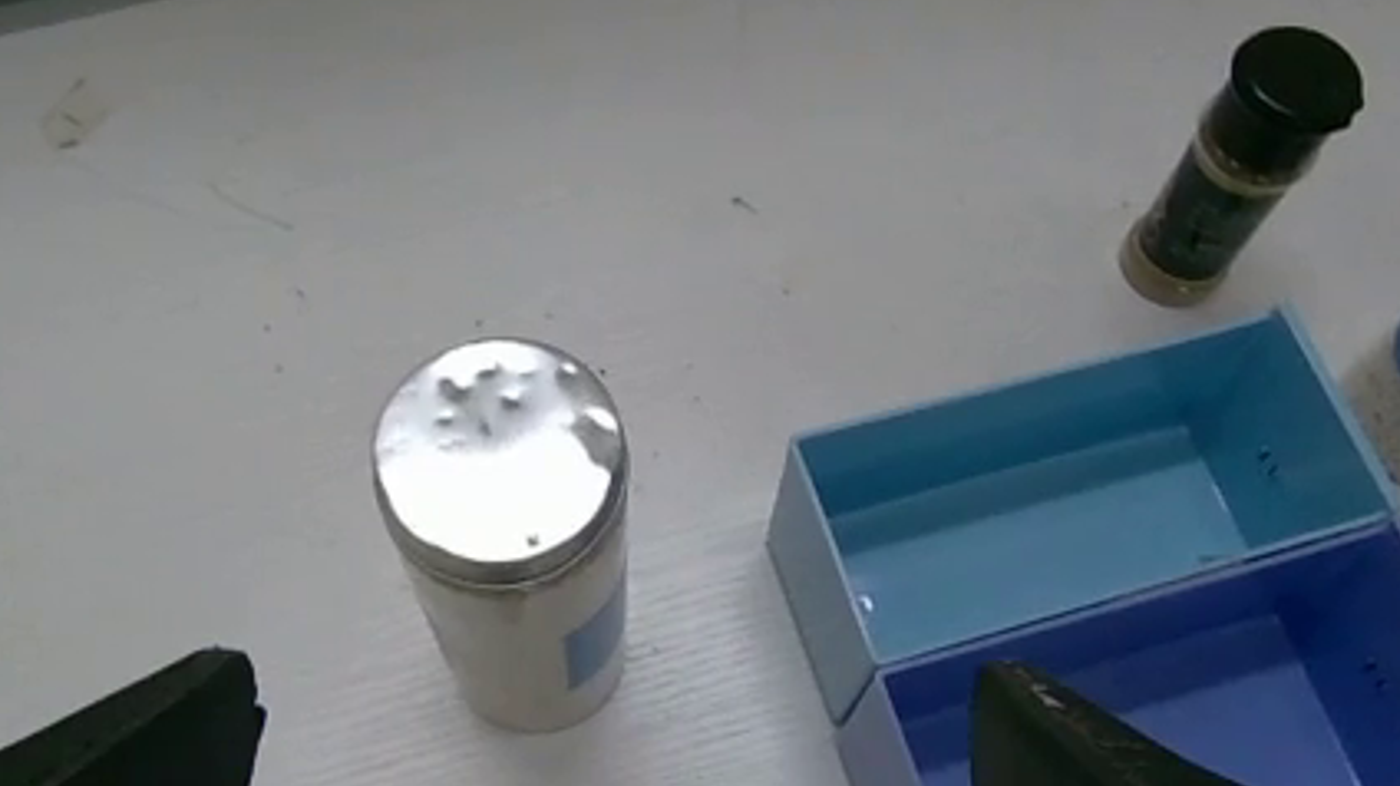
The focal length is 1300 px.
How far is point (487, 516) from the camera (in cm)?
28.7
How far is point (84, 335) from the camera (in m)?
0.472
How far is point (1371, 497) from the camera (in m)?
0.385
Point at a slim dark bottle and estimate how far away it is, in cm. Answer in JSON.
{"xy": [1295, 90], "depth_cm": 39.9}
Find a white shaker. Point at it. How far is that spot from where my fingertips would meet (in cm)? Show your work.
Where the fingertips would meet: at (605, 687), depth: about 14.9 cm
White shaker: at (503, 464), depth: about 29.1 cm
Ahead = object depth - fingertip depth = 29.1 - 14.9 = 14.2 cm
Right of the fingertips: about -2.8 cm
Down from the fingertips: about -3.4 cm
Straight-line distance = sqrt(ahead^2 + right^2 + down^2) = sqrt(14.2^2 + (-2.8)^2 + (-3.4)^2) = 14.9 cm
